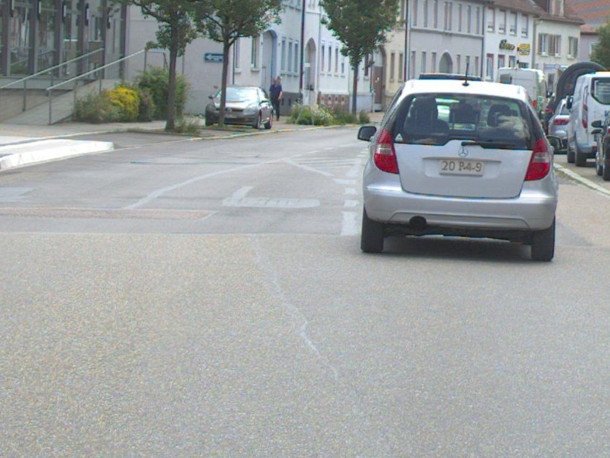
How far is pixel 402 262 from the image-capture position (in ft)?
69.1

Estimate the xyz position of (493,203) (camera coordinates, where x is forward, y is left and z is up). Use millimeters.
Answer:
(20993, -1622, 221)

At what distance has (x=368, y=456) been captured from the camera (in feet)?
33.3

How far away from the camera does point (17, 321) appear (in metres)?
15.5

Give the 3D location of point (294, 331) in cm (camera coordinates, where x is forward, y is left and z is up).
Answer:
(1528, 7, -63)

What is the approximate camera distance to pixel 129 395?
12.0 m

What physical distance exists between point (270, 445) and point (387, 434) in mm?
688

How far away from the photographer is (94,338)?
14.5 m

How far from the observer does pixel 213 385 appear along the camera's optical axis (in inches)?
487

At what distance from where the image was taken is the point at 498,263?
843 inches

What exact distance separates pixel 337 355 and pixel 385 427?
2.87 meters

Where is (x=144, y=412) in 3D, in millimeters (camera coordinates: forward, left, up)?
(11331, 738, -838)

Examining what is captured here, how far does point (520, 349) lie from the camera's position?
47.1 ft

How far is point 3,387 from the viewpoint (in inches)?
481
